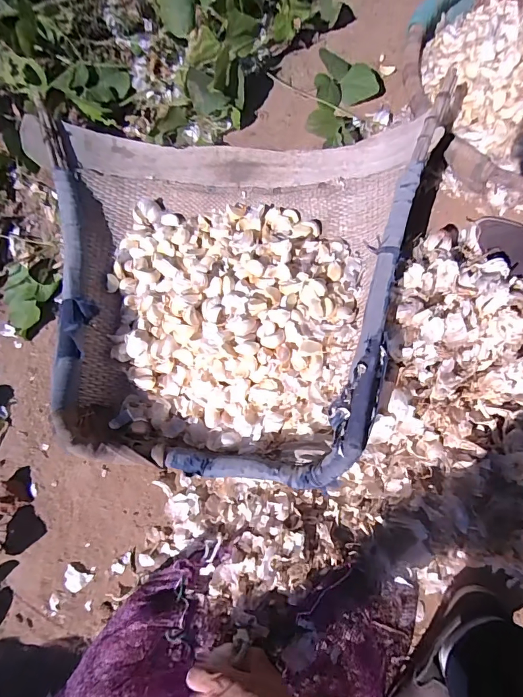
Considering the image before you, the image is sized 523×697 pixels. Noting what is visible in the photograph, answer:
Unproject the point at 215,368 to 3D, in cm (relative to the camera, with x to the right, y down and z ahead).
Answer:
(-6.0, 2.9, 54.1)

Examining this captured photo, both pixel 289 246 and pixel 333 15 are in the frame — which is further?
pixel 333 15

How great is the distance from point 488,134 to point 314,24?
0.40 m

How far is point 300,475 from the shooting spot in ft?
1.40

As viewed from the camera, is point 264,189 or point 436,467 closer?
point 436,467

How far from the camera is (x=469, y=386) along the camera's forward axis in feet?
1.72

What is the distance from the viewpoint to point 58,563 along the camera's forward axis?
0.56 metres

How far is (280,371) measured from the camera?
52.4 centimetres

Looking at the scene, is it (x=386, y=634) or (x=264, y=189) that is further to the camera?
(x=264, y=189)

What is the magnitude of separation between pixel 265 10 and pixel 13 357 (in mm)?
751

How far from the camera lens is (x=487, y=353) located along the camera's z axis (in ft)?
1.76

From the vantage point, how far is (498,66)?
1.981ft

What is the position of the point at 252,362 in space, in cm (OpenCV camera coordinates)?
(-1.0, 2.0, 52.4)

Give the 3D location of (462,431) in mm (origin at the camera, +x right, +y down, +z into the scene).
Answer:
(273, 114, 513)

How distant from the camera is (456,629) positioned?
0.43m

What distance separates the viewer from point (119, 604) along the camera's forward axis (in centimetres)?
52.9

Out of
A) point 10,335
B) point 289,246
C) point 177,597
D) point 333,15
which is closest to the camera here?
point 177,597

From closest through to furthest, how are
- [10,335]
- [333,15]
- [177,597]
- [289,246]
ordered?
[177,597] → [289,246] → [10,335] → [333,15]

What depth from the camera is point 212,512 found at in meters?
0.54

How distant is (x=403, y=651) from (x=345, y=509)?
0.638 ft

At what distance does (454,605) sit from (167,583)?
0.36 meters

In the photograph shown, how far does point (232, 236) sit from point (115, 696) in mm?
598

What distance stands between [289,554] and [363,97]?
2.453 feet
